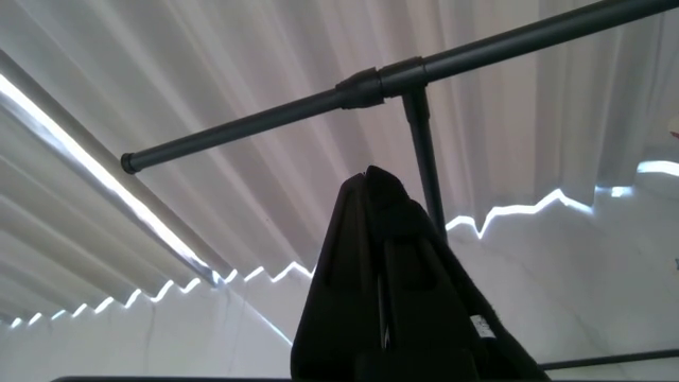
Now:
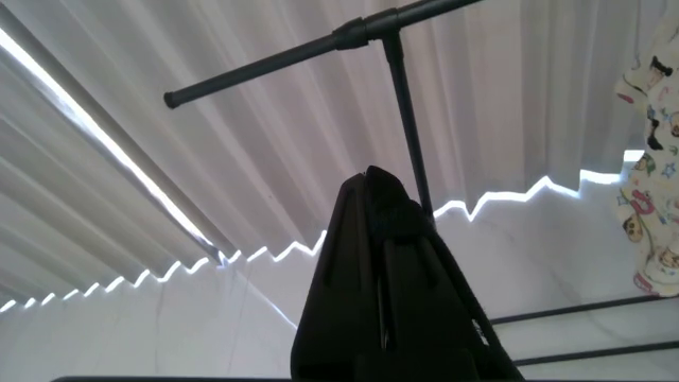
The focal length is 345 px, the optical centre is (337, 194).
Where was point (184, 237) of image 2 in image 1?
[174, 259]
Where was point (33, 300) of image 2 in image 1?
[19, 320]
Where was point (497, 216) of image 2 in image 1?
[506, 235]
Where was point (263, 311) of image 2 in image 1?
[261, 336]
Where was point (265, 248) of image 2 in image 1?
[262, 269]
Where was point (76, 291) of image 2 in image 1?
[64, 311]
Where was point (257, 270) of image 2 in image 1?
[254, 290]
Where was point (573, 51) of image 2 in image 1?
[594, 62]
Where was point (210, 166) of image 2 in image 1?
[200, 186]
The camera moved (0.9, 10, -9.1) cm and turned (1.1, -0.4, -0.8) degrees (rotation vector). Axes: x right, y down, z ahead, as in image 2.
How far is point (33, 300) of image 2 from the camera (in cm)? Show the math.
Same point in image 1: (19, 320)
Lens distortion: too large to triangulate
Depth: about 203.7 cm
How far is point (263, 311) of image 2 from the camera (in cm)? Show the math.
Same point in image 1: (261, 336)
Lens distortion: small
Corrected for the turn = (261, 336) rotated by (-1.1, 0.4, 0.8) degrees = (261, 343)
Shift in y = 343 - 311 = 32 px
Pixels from centre = 343 - 194 = 149 px
Depth = (focal length * move down - pixels from centre * move ahead) / shift = (345 * 10 - 149 * (-9.1)) / 32 = (3450 - (-1355.9)) / 32 = 4805.9 / 32 = 150.2 cm
